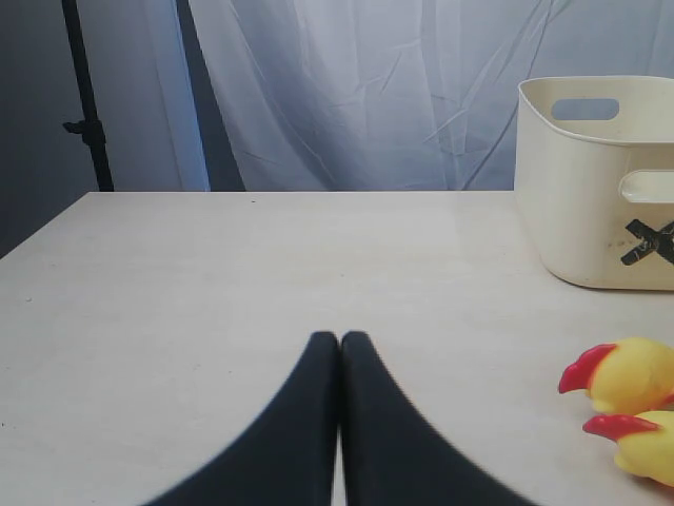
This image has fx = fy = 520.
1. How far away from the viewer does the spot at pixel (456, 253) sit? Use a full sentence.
The spot at pixel (456, 253) sits 546 millimeters from the camera.
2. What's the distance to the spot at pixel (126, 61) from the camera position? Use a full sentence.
The camera sees the spot at pixel (126, 61) at a depth of 960 millimeters.
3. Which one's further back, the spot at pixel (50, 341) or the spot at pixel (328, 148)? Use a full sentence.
When the spot at pixel (50, 341) and the spot at pixel (328, 148) are compared by camera distance, the farther is the spot at pixel (328, 148).
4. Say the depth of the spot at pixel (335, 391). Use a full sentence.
The spot at pixel (335, 391) appears at a camera distance of 92 millimeters.
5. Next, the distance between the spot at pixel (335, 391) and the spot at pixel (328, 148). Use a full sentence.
The 3D distance between the spot at pixel (335, 391) and the spot at pixel (328, 148) comes to 826 millimeters.
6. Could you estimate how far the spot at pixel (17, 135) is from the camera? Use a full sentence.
The estimated depth of the spot at pixel (17, 135) from the camera is 1089 millimeters.
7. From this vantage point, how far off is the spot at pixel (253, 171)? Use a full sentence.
The spot at pixel (253, 171) has a depth from the camera of 999 millimeters.
